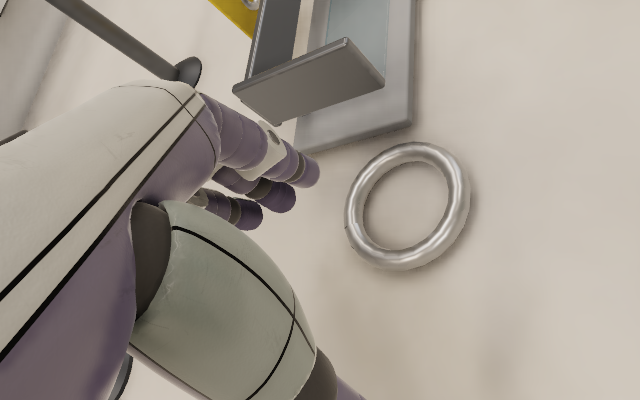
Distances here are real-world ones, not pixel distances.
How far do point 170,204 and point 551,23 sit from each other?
0.688 feet

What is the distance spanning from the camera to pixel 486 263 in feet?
0.651

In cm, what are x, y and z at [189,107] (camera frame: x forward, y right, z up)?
(11.6, -3.1, 2.2)

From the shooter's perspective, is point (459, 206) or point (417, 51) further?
point (417, 51)

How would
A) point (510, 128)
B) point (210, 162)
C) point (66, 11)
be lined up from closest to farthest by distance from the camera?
point (210, 162) < point (510, 128) < point (66, 11)

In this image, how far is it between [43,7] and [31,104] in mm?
154

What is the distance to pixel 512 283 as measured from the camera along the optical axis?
0.189m

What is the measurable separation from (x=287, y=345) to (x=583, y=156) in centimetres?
15.6

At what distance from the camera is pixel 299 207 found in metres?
0.276

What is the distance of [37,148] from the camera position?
0.076 m

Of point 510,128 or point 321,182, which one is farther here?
point 321,182

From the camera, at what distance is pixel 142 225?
3.16 inches

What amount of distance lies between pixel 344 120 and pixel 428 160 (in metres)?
0.060

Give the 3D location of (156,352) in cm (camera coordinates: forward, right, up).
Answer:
(8.2, -2.8, -2.6)

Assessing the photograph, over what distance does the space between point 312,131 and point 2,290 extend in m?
0.231

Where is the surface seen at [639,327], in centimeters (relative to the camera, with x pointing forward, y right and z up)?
(15.9, 10.6, -4.2)

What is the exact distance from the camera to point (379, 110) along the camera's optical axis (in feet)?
0.830

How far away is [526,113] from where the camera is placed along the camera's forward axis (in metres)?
0.214

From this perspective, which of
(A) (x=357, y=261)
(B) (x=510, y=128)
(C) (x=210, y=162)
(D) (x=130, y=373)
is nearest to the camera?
(C) (x=210, y=162)

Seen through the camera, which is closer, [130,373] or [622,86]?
[622,86]

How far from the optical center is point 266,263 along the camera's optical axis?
9.2 cm

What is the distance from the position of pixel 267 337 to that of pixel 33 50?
0.755 metres

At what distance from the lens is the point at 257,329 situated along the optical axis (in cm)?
8.6
